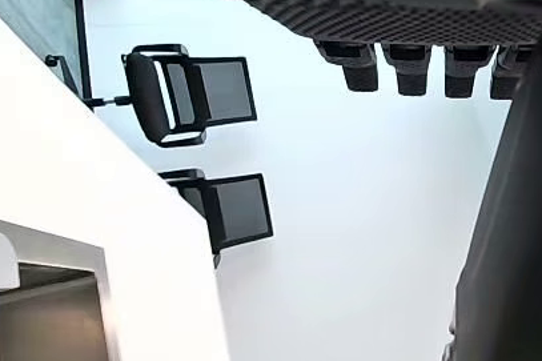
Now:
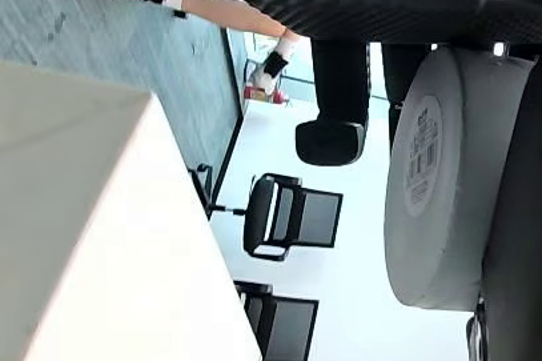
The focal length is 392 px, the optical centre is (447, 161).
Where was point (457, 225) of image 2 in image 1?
out of view
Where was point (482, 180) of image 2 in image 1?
out of view
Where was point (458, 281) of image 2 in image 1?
out of view
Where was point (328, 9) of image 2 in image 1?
on the gripper
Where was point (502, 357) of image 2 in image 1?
on the gripper
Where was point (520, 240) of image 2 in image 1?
on the gripper
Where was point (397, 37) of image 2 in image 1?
on the gripper
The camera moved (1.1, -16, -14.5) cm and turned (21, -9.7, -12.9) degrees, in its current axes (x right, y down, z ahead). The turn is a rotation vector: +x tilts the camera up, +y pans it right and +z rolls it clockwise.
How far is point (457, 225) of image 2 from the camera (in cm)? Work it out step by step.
Match in image 1: out of view, so can't triangulate
Depth ≈ 7.7 cm
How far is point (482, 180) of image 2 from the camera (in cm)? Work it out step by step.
Match in image 1: out of view, so can't triangulate
Depth ≈ 7.6 cm
